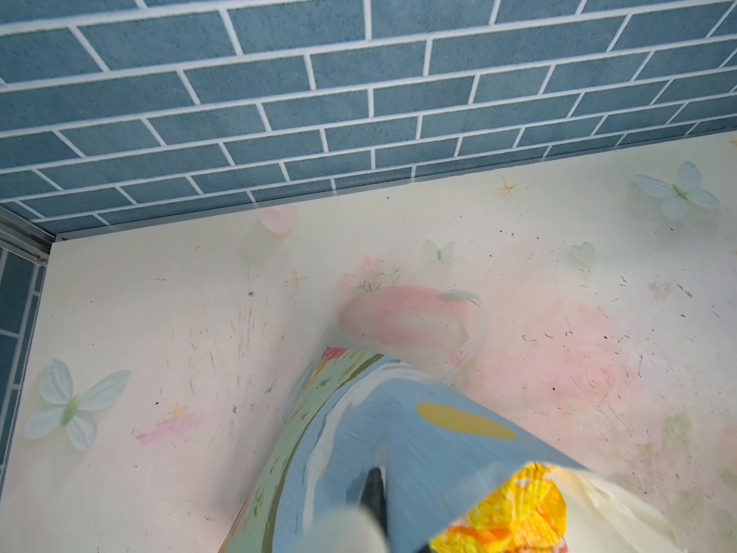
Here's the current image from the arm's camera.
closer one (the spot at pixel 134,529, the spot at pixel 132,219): The spot at pixel 134,529
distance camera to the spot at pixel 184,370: 379 mm
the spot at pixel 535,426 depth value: 328 mm
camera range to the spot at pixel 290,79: 348 mm
